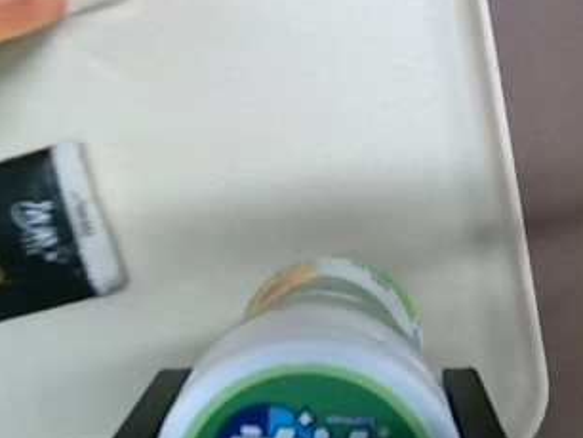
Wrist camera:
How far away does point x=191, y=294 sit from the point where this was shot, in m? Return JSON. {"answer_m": 0.285}
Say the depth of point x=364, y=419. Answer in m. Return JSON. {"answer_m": 0.125}
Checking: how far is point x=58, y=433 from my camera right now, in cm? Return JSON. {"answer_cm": 30.5}
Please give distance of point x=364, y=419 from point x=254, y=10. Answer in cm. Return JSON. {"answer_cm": 17.4}
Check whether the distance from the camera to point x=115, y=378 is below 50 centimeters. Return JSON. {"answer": true}
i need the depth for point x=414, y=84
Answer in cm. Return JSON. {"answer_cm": 25.6}
